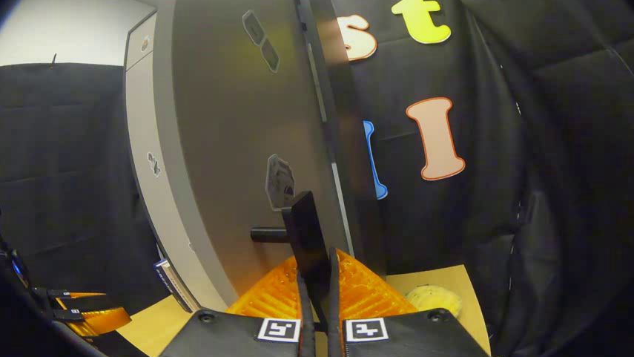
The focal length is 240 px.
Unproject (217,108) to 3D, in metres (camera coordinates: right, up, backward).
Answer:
(-0.053, 0.040, -0.114)

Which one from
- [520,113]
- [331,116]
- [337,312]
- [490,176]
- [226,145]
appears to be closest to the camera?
[337,312]

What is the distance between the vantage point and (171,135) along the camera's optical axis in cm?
9.0

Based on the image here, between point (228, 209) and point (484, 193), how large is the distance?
878 mm

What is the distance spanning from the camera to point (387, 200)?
81.7 cm

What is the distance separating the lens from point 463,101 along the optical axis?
0.664 meters

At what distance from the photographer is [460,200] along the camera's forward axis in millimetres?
749

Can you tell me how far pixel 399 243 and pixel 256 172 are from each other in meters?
0.833

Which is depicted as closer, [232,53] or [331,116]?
[232,53]

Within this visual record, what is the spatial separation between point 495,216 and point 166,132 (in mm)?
977

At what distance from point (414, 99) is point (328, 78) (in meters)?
0.561

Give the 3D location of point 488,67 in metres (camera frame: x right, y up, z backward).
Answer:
(0.593, 0.410, -0.585)

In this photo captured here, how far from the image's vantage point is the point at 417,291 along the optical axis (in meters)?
0.586

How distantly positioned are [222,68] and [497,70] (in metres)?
0.856

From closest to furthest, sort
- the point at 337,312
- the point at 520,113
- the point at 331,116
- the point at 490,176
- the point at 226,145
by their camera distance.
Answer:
the point at 337,312, the point at 226,145, the point at 331,116, the point at 520,113, the point at 490,176

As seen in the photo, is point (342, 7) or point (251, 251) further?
point (342, 7)

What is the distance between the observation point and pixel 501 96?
0.582m

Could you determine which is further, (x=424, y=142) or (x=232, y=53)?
(x=424, y=142)

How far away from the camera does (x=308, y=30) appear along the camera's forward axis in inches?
10.19

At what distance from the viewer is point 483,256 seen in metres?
0.760

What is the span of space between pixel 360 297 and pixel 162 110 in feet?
0.419

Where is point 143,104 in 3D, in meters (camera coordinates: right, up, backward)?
(-0.381, 0.169, -0.400)

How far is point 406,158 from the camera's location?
0.767m
